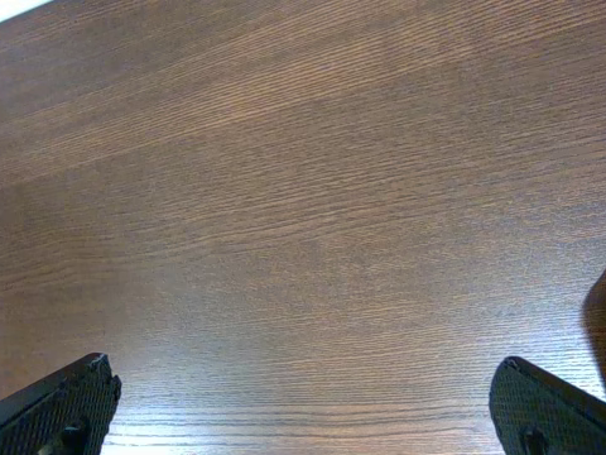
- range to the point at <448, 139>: 29.8 cm
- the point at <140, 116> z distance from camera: 35.9 cm
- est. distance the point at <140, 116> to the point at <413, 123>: 23.2 cm
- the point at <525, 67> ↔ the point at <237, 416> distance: 35.8 cm
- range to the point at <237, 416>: 36.0 cm
